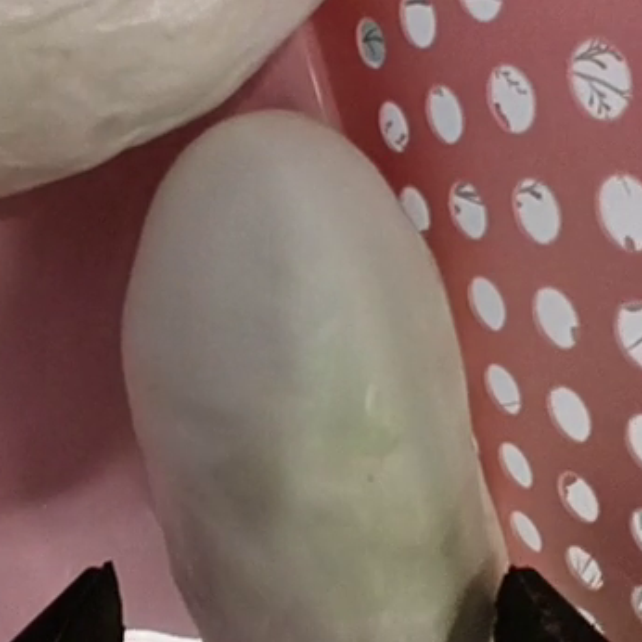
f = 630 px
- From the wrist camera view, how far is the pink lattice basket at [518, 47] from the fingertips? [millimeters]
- 87mm
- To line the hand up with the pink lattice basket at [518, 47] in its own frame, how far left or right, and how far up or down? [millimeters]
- 25mm to the right; 82mm up
